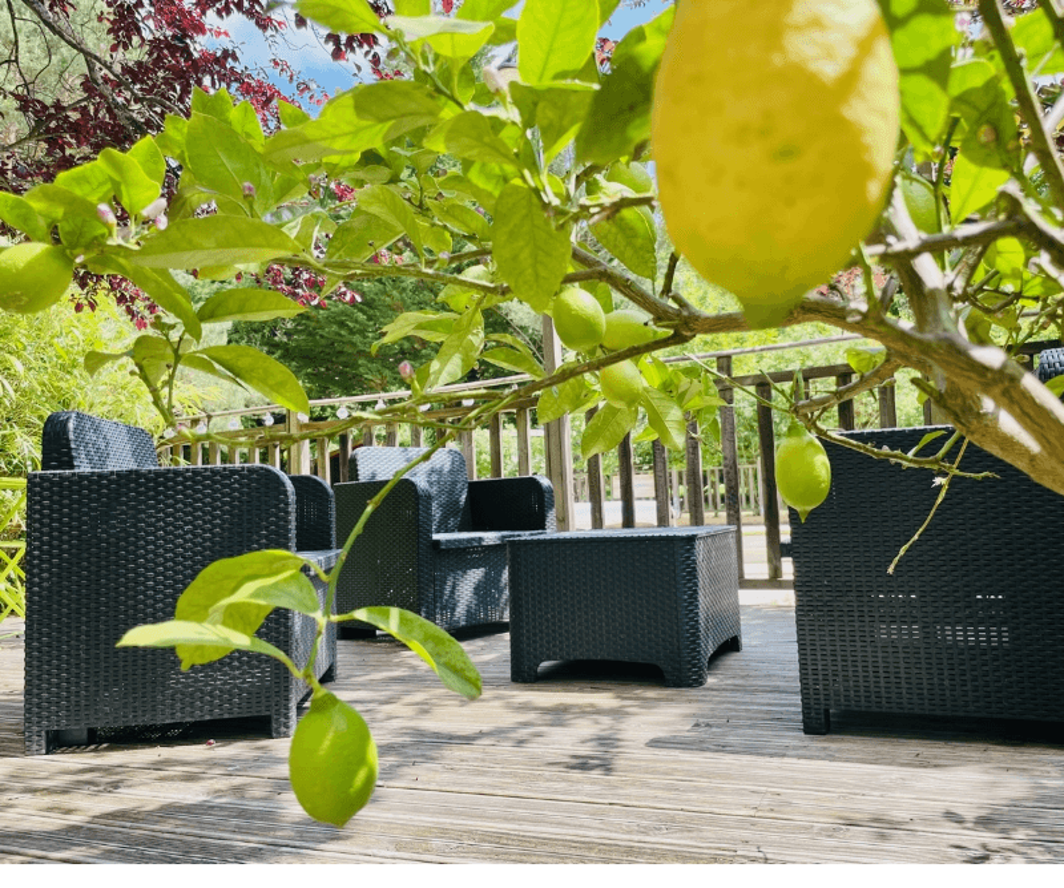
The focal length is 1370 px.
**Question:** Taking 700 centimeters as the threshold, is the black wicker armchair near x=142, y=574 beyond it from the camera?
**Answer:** No

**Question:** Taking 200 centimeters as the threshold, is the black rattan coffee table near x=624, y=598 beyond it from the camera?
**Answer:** Yes

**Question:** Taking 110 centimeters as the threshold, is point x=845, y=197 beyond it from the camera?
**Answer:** Yes

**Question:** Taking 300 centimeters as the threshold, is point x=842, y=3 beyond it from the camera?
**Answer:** No

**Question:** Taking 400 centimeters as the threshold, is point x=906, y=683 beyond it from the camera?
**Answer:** No

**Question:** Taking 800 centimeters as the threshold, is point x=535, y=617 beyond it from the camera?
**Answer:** No

